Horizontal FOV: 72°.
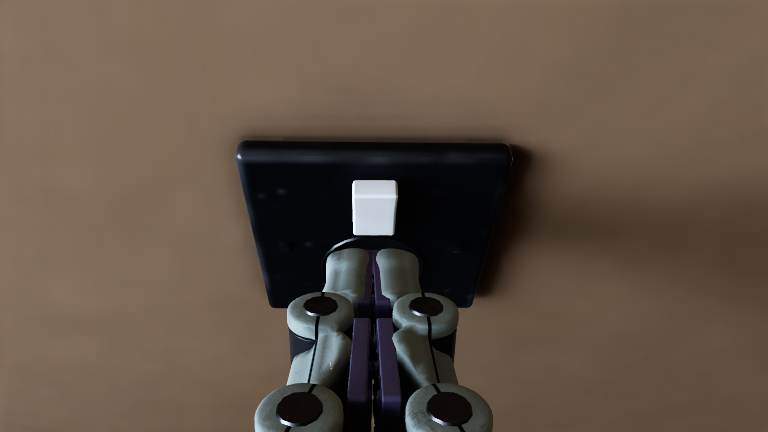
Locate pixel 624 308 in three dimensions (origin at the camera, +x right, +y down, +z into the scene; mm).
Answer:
(110, 42, 243)

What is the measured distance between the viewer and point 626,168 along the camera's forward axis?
17.8 cm

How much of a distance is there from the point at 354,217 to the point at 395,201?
0.016 meters

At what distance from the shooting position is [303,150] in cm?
16.1

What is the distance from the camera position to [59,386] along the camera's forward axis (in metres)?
0.290

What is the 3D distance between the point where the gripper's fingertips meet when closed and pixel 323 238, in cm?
5.6

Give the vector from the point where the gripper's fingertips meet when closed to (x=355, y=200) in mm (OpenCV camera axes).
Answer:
(-6, -30, 24)

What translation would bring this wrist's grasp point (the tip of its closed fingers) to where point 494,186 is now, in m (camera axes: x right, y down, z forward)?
(0.039, -0.035, 0.033)

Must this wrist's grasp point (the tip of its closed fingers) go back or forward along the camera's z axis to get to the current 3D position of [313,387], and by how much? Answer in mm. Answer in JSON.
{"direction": "back", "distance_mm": 43}

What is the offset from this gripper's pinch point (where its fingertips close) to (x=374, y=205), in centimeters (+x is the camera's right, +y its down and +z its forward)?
(0.0, -2.9, 2.8)

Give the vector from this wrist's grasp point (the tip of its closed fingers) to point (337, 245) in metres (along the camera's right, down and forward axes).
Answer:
(-0.014, -0.015, 0.051)

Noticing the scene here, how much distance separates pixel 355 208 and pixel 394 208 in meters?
0.012

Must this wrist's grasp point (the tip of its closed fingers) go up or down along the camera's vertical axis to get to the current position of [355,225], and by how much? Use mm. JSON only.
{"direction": "up", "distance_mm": 23}

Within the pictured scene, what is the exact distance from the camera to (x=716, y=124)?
0.165 metres

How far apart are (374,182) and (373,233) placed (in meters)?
0.021

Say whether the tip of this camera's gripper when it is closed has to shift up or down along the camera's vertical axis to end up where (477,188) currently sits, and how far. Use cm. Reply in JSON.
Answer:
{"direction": "up", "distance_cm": 3.5}

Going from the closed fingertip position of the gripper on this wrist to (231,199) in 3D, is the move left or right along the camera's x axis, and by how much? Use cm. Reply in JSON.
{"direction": "left", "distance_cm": 5.0}

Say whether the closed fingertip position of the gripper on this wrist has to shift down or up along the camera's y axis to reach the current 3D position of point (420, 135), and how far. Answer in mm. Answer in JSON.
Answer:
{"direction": "up", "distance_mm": 51}

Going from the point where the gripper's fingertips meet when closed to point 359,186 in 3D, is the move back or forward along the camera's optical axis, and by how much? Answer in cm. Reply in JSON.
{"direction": "forward", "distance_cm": 2.5}

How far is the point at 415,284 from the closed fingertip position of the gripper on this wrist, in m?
0.015
